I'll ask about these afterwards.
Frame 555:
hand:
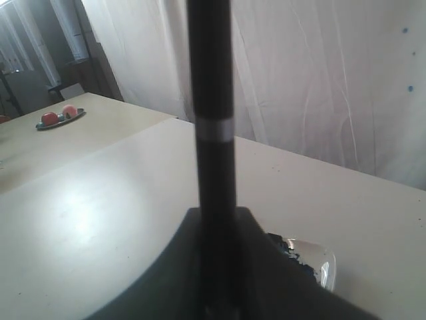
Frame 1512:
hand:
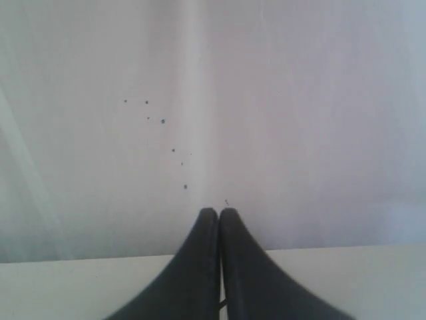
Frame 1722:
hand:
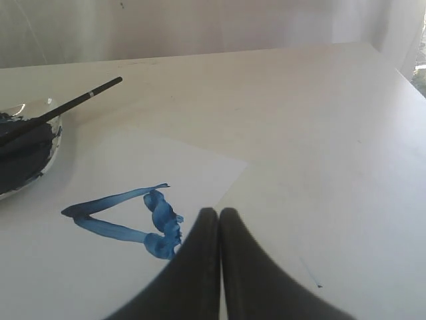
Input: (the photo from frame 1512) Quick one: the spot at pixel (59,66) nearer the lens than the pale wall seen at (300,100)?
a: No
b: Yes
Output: a
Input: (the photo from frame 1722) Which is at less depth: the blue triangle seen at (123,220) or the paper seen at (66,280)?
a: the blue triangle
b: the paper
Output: b
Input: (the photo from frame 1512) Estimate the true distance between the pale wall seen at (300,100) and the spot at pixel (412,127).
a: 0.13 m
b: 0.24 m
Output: b
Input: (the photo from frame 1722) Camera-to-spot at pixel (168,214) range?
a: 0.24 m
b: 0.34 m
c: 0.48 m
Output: b
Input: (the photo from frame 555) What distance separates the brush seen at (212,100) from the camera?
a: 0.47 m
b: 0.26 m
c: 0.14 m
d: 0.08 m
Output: d
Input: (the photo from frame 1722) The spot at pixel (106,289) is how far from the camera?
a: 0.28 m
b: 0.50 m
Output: a
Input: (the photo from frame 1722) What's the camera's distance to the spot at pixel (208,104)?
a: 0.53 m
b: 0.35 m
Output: a
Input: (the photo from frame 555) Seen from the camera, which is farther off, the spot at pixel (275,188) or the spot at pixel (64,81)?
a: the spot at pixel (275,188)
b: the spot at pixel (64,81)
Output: b
